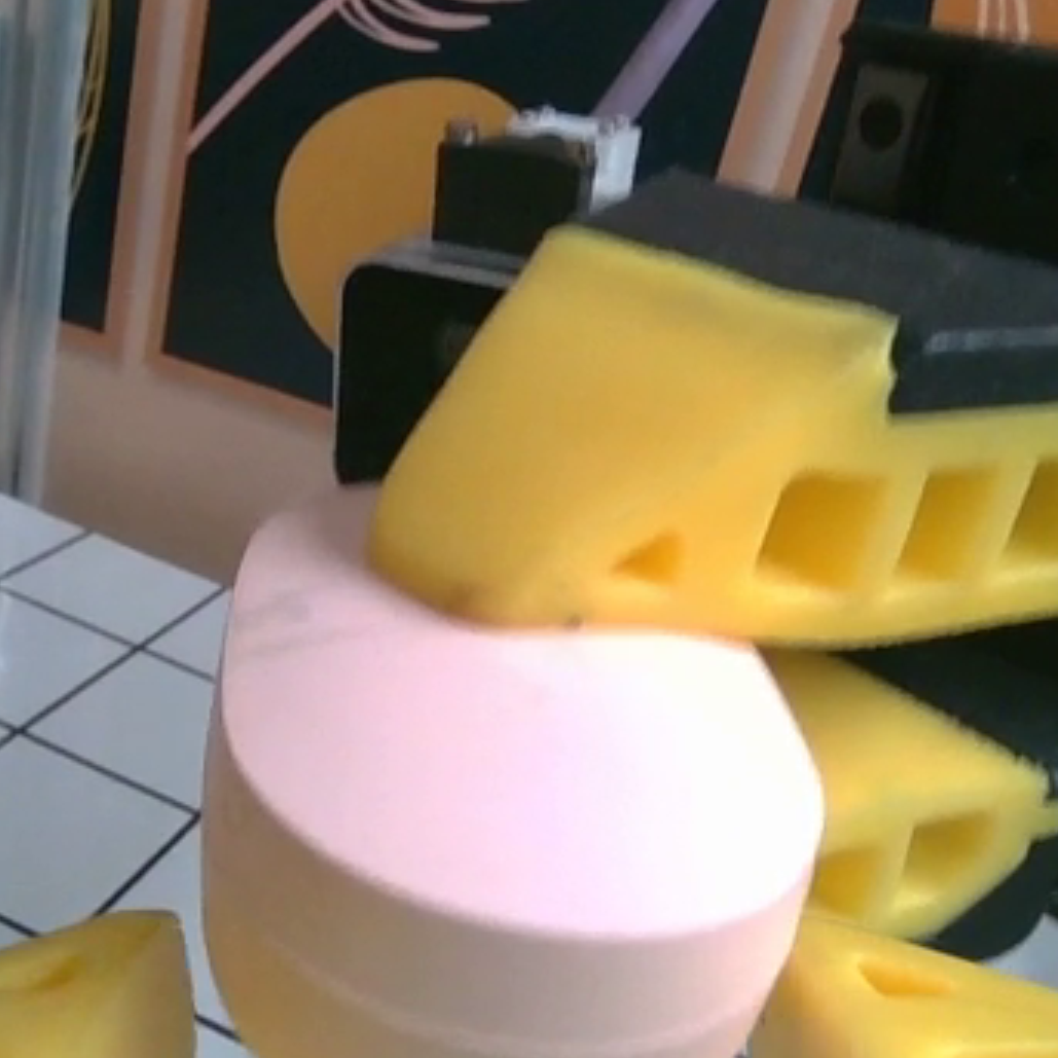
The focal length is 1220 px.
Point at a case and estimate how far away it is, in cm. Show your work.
Location: (519, 803)
Edge pixels: (207, 752), (770, 989)
Apparent span = sqrt((770 - 207)^2 + (989 - 752)^2) = 611 px
Real span ≈ 3.7 cm
Depth = focal length * real span / apparent span = 1220 * 3.7 / 611 = 7.4 cm
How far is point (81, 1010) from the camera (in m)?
0.075
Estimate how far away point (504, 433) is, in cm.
8.9
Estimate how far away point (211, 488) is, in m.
0.800
